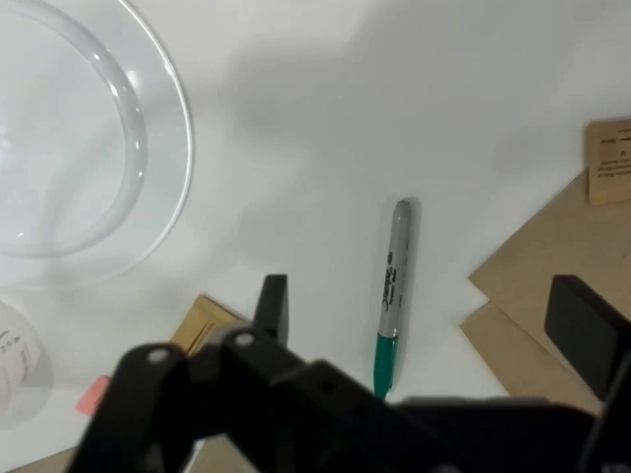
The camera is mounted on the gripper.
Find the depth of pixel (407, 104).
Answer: I'd estimate 266 mm.
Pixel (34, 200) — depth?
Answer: That's 282 mm.
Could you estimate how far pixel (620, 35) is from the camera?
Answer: I'd estimate 253 mm.
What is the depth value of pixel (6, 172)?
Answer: It's about 277 mm away.
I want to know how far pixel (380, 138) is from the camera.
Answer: 273 mm, roughly.
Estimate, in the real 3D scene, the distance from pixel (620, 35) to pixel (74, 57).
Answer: Just about 287 mm.
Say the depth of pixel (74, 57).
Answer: 256 mm, roughly.
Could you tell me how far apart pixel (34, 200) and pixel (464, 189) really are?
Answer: Approximately 250 mm.
